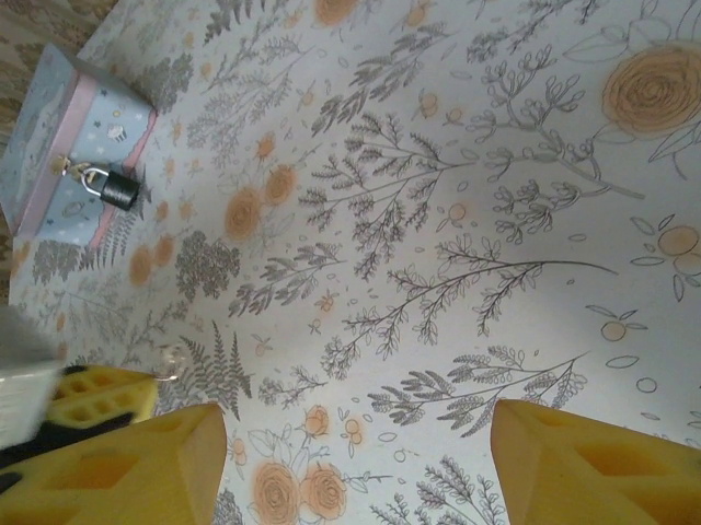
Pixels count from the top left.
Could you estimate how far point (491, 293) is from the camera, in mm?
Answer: 205mm
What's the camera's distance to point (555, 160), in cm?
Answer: 19.7cm
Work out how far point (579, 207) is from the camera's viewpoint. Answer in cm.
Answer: 18.8cm
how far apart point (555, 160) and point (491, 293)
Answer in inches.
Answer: 2.7in
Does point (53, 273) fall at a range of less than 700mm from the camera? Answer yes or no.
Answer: Yes
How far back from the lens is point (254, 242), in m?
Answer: 0.312m
